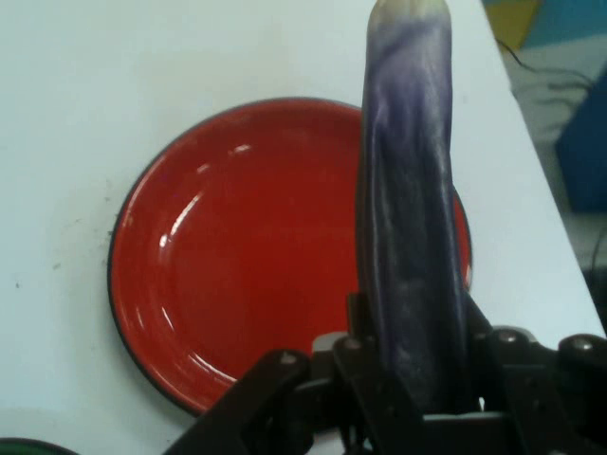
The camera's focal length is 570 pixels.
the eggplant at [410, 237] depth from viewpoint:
160 millimetres.
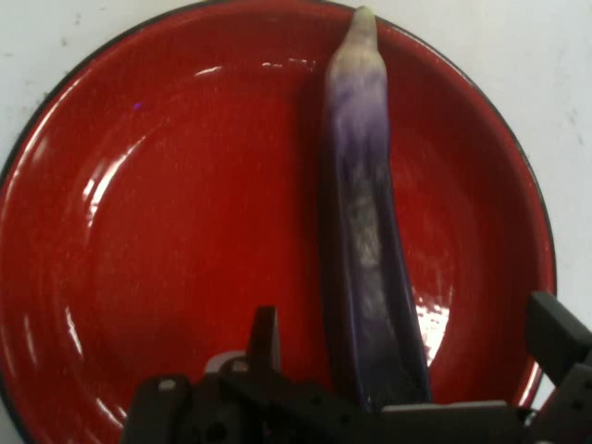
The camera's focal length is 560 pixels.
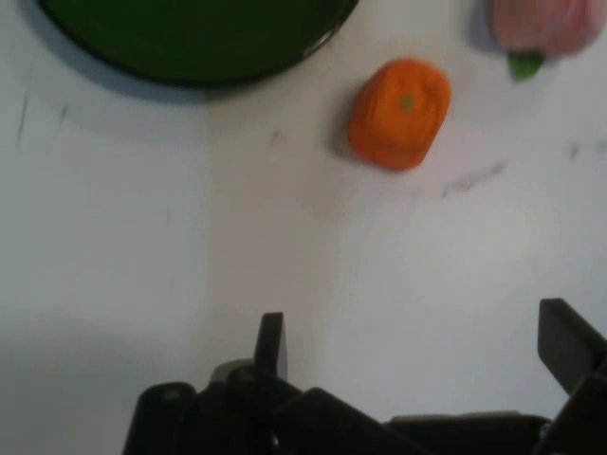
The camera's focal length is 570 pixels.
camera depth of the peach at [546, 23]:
353 millimetres.
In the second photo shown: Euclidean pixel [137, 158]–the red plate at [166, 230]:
38 millimetres.
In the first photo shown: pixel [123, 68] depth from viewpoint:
491 millimetres.
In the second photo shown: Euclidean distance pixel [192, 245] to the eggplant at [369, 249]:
84 millimetres.
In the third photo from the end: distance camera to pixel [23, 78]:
489 millimetres.
